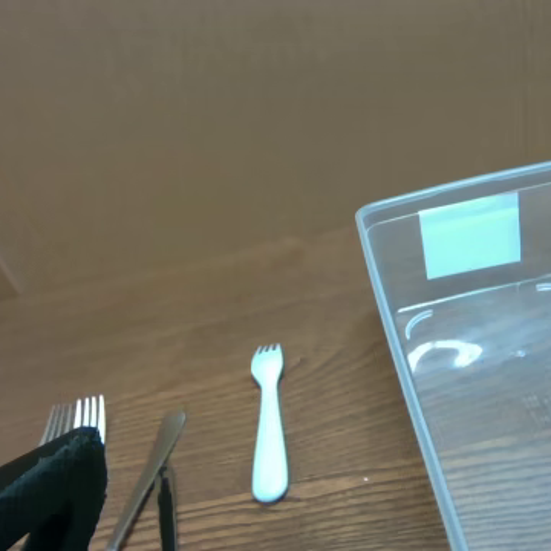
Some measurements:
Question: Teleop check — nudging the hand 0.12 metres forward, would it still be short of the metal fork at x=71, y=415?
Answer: Yes

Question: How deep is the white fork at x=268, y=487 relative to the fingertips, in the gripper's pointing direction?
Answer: ~0.139 metres

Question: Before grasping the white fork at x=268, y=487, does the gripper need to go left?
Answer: Yes

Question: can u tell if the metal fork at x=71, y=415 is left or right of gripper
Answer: Left

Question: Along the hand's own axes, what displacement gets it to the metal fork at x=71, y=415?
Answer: Left 0.224 metres / down 0.202 metres / forward 0.236 metres

